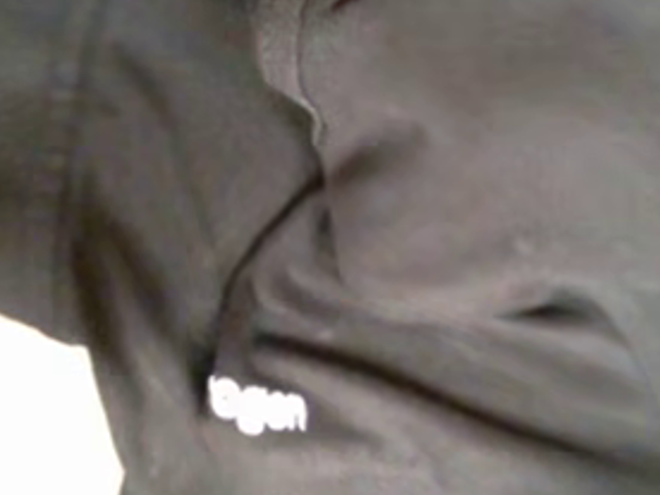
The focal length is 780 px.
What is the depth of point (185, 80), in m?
0.20
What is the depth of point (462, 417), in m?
0.23
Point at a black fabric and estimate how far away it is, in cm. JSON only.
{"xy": [379, 125], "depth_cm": 20.2}
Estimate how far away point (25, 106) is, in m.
0.20
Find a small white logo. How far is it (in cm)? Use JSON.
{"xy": [261, 410], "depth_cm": 22.5}
